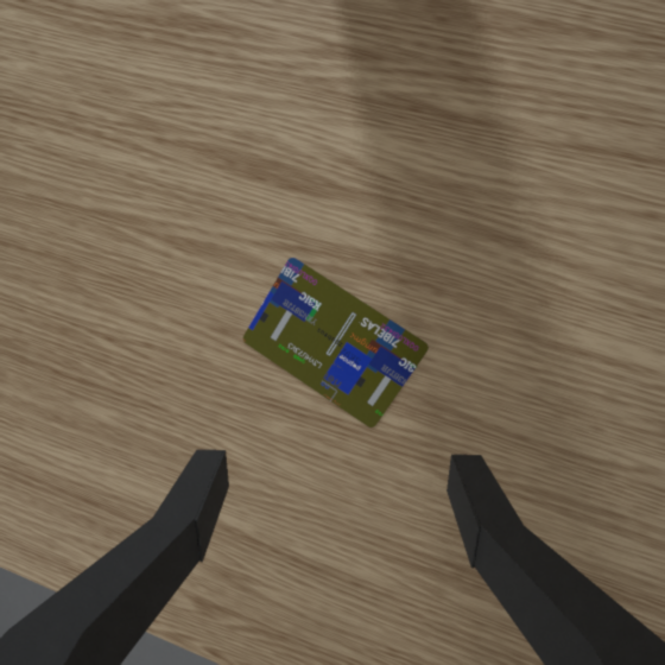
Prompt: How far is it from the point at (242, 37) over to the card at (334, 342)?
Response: ~16.1 cm

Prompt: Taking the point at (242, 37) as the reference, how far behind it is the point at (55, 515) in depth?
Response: ~5.7 cm

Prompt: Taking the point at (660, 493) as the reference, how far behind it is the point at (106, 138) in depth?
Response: ~3.2 cm

